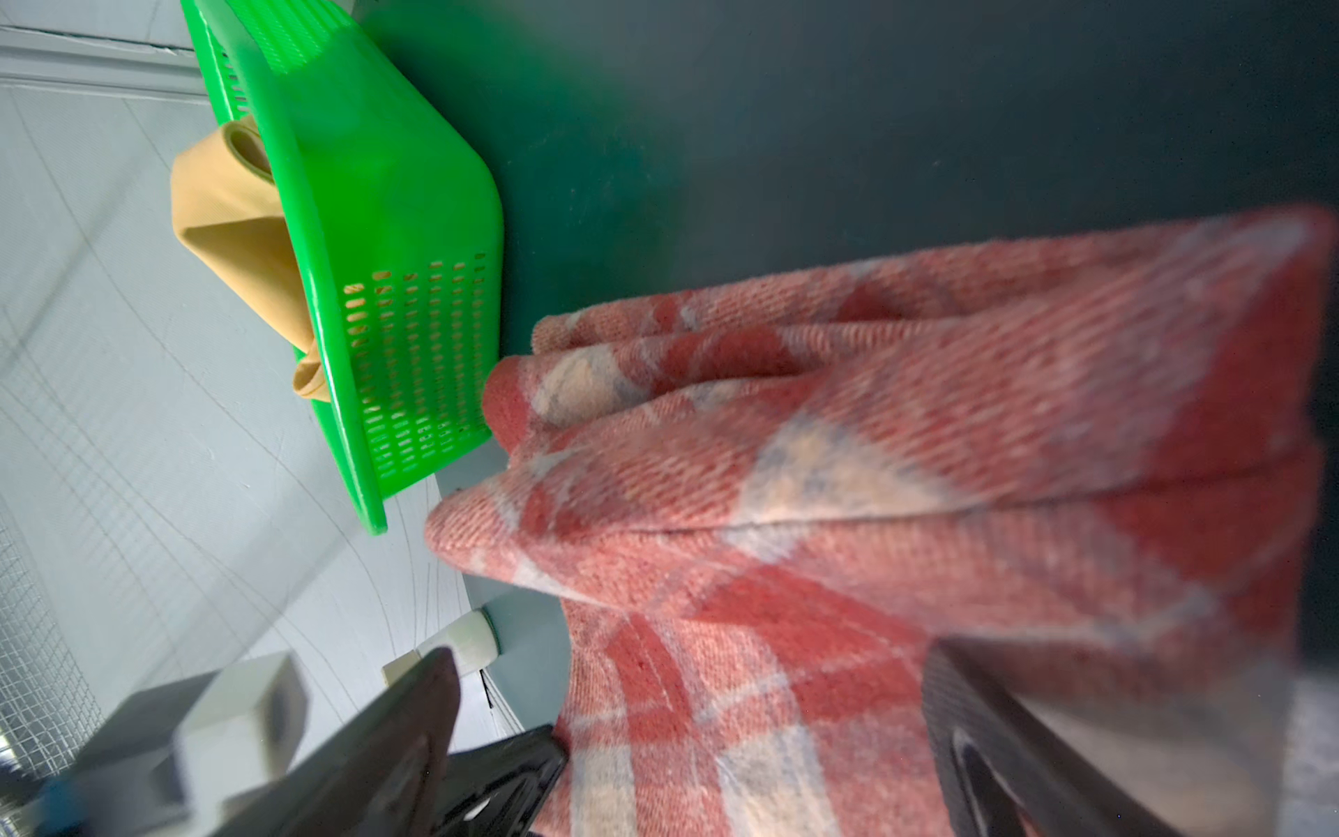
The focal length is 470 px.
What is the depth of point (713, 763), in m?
0.156
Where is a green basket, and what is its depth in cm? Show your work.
Location: (388, 193)
Edges: (298, 261), (497, 194)
Size in pixels = √((497 - 298)² + (261 - 194)²) = 210 px
Actual size ≈ 10.1 cm
Depth = focal length · actual size / size in pixels = 470 · 10.1 / 210 = 22.6 cm
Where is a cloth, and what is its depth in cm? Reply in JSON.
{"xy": [230, 228], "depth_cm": 20.5}
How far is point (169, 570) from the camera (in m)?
0.501
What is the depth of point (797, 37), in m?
0.120
